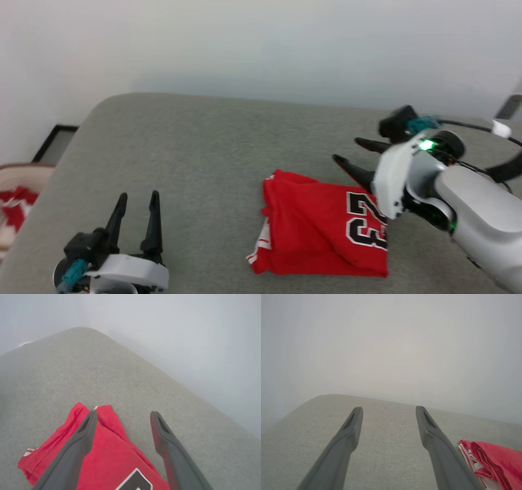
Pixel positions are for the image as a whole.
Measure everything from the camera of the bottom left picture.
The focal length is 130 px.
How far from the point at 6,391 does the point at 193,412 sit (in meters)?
0.48

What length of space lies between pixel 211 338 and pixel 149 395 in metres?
0.28

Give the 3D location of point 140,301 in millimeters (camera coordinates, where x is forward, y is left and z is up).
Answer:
(557, -37, 356)

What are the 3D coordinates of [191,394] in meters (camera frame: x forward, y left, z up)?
(0.364, -0.159, -0.006)

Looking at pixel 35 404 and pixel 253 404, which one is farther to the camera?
pixel 253 404

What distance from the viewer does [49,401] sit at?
312 millimetres

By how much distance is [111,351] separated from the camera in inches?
18.85

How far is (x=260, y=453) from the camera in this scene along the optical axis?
0.26m

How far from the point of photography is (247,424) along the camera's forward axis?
1.522 feet

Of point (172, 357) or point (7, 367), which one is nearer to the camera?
point (7, 367)

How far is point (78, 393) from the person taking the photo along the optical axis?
33.0cm

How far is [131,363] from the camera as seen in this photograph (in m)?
0.43

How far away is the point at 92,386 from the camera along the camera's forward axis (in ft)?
1.14

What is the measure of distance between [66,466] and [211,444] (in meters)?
0.28

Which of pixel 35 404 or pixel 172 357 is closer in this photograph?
pixel 35 404

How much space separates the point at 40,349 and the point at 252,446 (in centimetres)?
67.5

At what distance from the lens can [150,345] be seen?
2.040 ft

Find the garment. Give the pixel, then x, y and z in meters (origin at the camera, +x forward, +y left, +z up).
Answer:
(108, 454), at (0.190, 0.032, -0.092)
